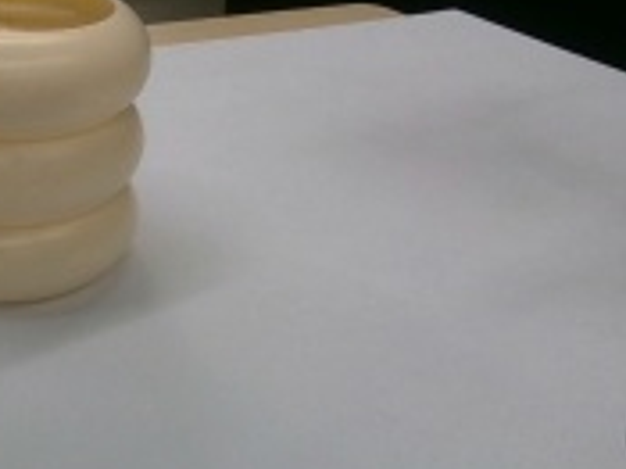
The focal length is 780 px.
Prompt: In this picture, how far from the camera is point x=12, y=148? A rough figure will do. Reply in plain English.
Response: Depth: 24 centimetres.

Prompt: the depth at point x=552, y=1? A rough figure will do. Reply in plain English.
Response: I'd say 126 centimetres.

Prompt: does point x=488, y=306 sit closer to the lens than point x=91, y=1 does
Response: No

